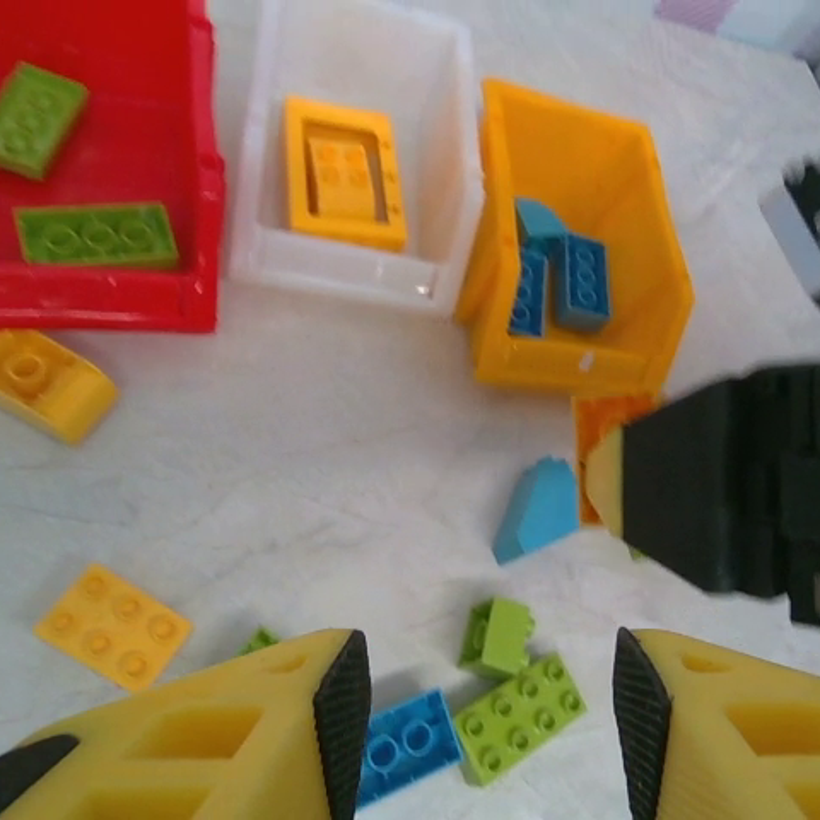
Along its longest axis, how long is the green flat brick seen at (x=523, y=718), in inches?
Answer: The span of the green flat brick seen at (x=523, y=718) along its longest direction is 2.5 inches.
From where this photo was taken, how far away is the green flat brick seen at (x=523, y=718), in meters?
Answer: From where the picture was taken, the green flat brick seen at (x=523, y=718) is about 0.306 meters away.
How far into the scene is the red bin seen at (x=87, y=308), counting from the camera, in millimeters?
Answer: The red bin seen at (x=87, y=308) has a depth from the camera of 291 millimeters.
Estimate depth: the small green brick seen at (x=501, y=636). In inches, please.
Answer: In this image, the depth of the small green brick seen at (x=501, y=636) is roughly 12.1 inches.
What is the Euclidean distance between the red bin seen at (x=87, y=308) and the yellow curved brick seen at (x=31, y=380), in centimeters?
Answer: The distance of the red bin seen at (x=87, y=308) from the yellow curved brick seen at (x=31, y=380) is about 3.8 centimeters.
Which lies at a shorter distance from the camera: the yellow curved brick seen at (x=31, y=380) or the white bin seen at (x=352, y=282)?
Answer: Depth-wise, of the yellow curved brick seen at (x=31, y=380) and the white bin seen at (x=352, y=282), the nearer is the yellow curved brick.
